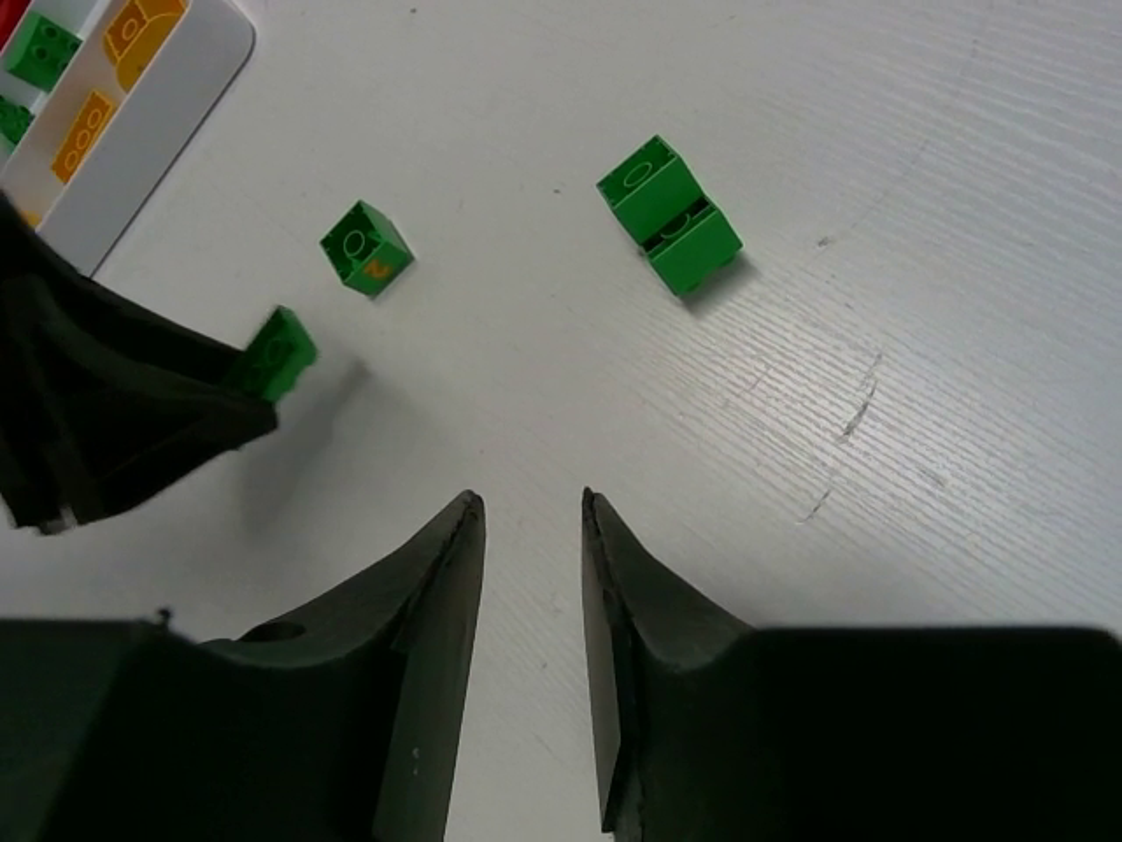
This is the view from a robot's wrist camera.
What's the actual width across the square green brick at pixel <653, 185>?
Approx. 3cm
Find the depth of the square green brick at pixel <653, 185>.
Approx. 26cm
